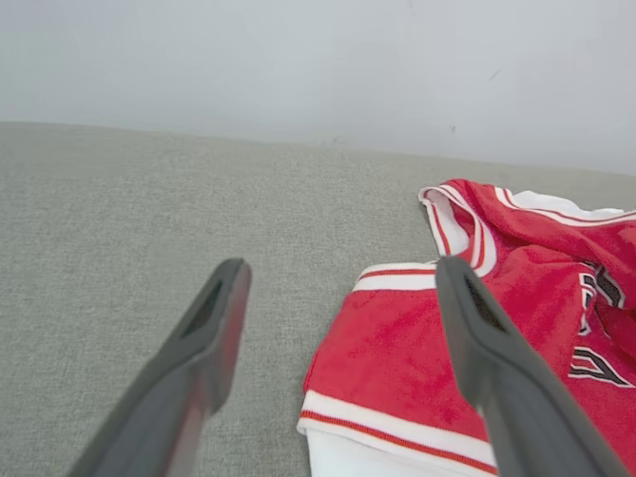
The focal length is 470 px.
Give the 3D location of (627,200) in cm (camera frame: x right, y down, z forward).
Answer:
(29.3, -3.6, 42.3)

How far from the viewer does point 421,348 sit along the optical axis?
23.4cm

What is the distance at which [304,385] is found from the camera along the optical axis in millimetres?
228

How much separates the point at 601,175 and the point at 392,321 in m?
0.36

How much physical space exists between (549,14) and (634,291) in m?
0.48

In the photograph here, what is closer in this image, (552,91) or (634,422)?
(634,422)

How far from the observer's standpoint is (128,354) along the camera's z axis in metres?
0.23

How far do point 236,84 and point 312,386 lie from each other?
48.9cm

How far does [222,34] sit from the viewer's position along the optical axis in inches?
22.31

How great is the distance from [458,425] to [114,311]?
0.603 ft

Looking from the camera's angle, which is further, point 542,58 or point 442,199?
point 542,58

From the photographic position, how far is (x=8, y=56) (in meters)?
0.56

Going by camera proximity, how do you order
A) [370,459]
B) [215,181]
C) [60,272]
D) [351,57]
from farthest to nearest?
1. [351,57]
2. [215,181]
3. [60,272]
4. [370,459]

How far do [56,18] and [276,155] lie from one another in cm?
35.4

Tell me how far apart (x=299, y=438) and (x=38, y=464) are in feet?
0.36

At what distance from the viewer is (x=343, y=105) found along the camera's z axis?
64.5 cm

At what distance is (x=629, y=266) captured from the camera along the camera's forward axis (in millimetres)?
253

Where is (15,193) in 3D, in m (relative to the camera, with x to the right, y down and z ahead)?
(-0.202, -0.030, 0.312)

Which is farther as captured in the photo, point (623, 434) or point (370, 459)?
point (623, 434)

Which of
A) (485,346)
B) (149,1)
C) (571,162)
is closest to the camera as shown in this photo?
(485,346)

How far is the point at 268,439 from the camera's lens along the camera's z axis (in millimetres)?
211

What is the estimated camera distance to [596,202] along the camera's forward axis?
0.41m

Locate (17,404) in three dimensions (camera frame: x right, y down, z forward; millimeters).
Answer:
(-135, 75, 209)
